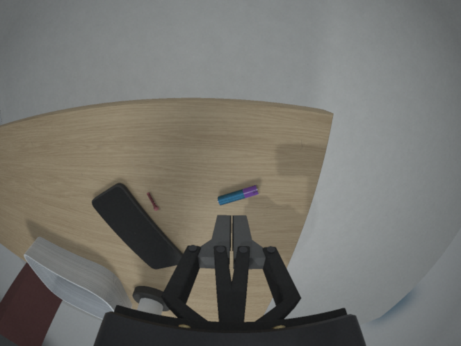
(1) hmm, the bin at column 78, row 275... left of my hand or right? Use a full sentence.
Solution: With respect to the fingers, the bin at column 78, row 275 is located on the left.
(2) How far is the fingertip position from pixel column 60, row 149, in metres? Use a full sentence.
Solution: The Euclidean distance from the gripper fingertips to pixel column 60, row 149 is 0.246 m.
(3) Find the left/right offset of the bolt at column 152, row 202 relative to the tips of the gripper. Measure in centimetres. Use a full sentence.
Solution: The left/right gap between the gripper fingers and the bolt at column 152, row 202 measures 9.4 cm left.
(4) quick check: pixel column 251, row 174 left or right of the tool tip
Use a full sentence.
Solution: With the gripper as reference, pixel column 251, row 174 sits to the right.
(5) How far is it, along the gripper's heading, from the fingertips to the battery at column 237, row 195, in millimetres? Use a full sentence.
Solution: The remaining forward travel before the fingers are even with the battery at column 237, row 195 is 68 mm.
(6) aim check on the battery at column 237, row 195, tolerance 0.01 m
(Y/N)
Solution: N.
